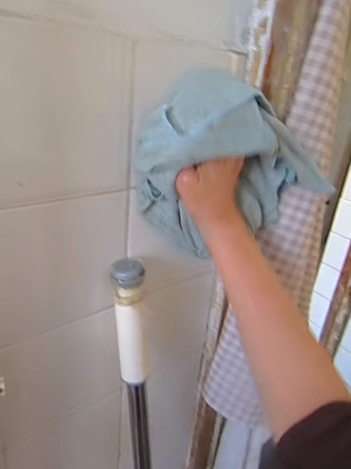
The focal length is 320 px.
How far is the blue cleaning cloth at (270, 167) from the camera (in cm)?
36.1
